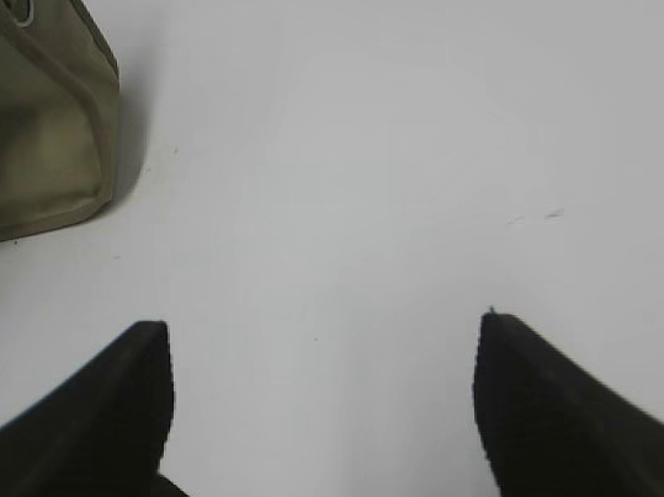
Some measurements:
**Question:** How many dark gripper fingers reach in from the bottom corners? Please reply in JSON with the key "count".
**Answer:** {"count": 2}

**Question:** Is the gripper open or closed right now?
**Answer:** Open

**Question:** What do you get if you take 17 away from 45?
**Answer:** 28

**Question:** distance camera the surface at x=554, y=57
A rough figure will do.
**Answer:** About 503mm

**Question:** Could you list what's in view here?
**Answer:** Olive fabric item, pale surface, dark gripper fingers

